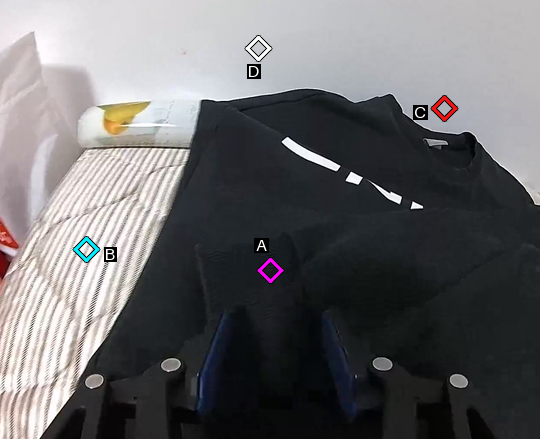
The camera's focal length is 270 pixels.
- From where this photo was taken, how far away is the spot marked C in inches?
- 11.3 inches
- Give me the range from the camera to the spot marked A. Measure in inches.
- 5.7 inches
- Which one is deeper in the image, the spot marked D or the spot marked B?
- the spot marked D
